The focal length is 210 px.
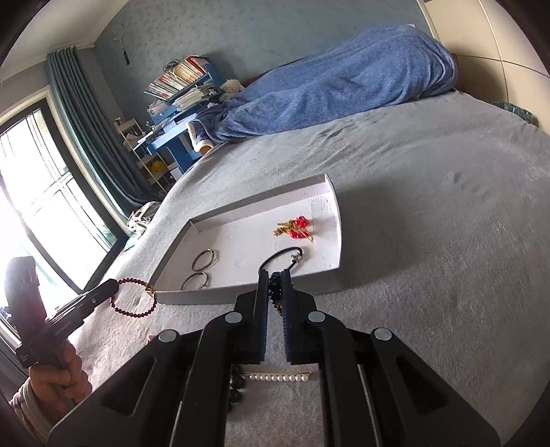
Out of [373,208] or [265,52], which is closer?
[373,208]

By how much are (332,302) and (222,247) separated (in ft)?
0.708

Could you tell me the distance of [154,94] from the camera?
1.400m

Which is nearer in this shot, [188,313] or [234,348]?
[234,348]

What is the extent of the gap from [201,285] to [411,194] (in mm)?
330

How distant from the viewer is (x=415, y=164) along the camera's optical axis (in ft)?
0.984

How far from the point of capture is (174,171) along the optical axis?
195.5 centimetres

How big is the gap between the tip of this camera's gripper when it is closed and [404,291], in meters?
0.128

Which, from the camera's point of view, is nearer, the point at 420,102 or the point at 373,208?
the point at 373,208

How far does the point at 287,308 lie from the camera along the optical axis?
8.3 cm

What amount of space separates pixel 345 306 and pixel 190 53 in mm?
2120

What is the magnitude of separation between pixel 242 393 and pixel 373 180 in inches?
13.72

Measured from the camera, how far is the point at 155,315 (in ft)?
0.927

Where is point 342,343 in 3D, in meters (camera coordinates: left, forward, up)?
(-0.023, 0.058, -0.038)

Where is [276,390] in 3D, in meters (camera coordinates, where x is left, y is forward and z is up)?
(-0.004, 0.141, -0.140)

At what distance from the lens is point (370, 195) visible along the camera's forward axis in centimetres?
29.2

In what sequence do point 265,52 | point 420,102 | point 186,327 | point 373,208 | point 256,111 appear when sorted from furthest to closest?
point 265,52
point 256,111
point 420,102
point 373,208
point 186,327

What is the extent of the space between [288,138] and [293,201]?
466 millimetres

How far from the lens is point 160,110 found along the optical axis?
60.21 inches

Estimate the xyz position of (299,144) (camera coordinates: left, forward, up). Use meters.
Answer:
(-0.082, 0.612, 0.249)

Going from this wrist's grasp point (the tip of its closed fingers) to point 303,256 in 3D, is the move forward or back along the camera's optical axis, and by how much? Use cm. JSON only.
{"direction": "forward", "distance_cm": 12.5}

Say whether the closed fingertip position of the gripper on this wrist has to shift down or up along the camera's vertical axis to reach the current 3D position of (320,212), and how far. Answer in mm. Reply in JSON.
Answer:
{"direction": "up", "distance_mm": 56}

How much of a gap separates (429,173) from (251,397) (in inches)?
14.93

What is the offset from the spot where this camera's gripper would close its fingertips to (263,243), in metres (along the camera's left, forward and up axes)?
(0.014, 0.180, 0.011)

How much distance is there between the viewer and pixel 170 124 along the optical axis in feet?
4.479

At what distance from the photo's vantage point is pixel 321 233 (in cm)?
27.0

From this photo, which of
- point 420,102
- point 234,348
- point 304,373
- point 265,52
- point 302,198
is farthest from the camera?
point 265,52
